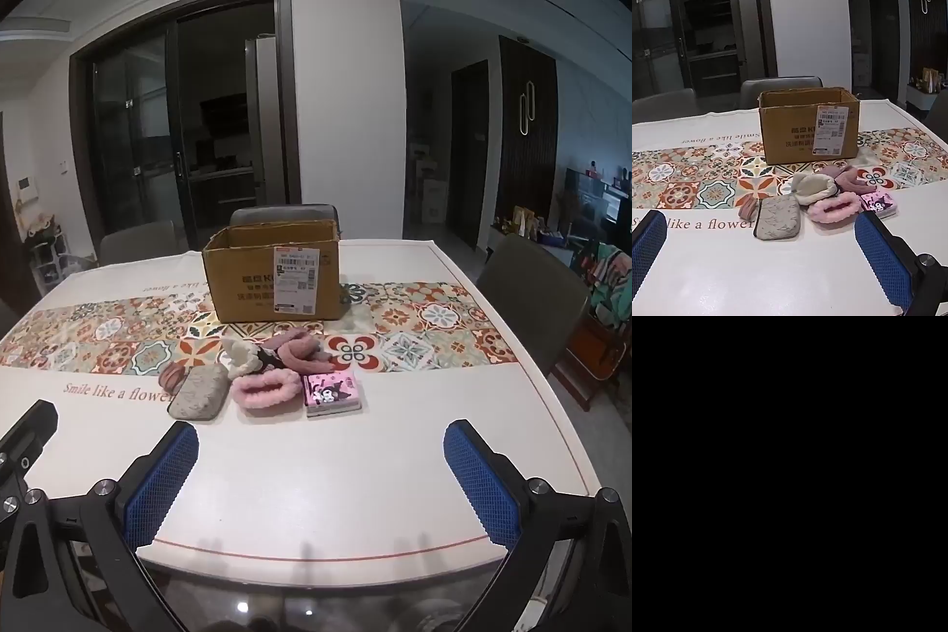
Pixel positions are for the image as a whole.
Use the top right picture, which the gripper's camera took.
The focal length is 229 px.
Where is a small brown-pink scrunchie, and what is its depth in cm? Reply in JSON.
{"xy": [747, 209], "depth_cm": 40.3}
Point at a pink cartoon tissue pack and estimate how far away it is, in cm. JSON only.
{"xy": [878, 204], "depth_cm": 36.4}
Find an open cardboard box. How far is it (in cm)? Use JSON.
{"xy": [809, 125], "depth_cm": 50.8}
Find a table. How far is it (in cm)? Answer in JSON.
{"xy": [725, 284], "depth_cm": 29.8}
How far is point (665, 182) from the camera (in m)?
0.55
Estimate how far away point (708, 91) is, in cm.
362.8
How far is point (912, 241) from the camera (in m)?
0.31
